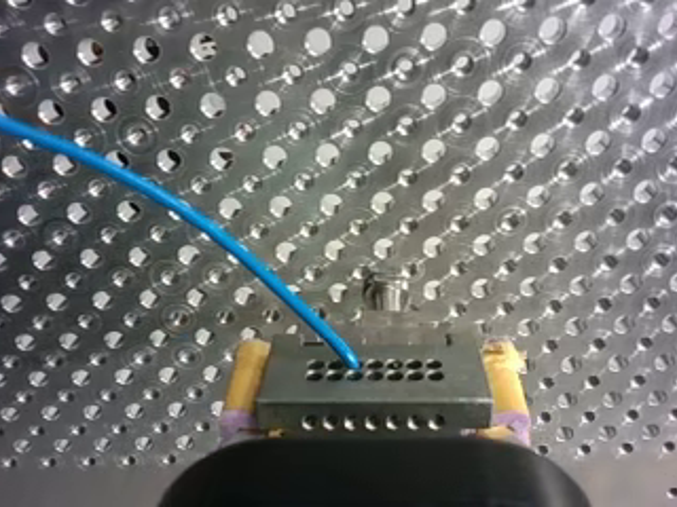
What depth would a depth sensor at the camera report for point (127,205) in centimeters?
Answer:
25.8 cm.
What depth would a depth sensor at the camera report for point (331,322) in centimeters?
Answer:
27.4 cm.
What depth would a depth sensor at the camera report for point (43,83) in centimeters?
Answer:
23.6 cm.
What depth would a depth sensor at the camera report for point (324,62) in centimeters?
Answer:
22.5 cm.
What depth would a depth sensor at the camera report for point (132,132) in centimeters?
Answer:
24.3 cm.
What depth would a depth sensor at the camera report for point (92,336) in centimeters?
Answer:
28.3 cm.
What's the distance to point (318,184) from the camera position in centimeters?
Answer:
24.6 cm.
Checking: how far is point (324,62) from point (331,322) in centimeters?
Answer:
10.8 cm.
